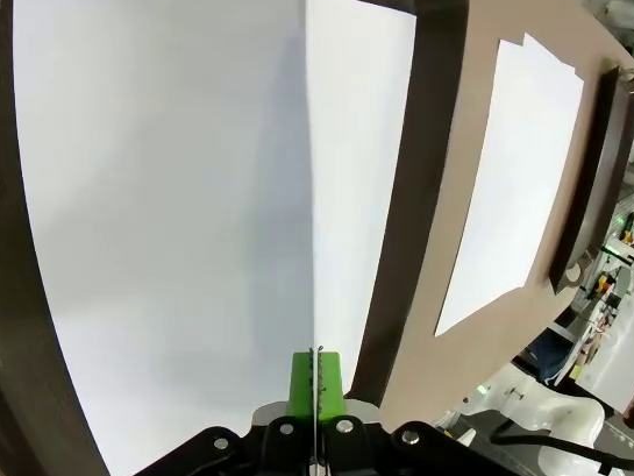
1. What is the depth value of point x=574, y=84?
16.8 inches
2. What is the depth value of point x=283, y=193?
8.5 inches
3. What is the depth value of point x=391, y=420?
18.1 inches
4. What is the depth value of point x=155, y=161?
6.5 inches
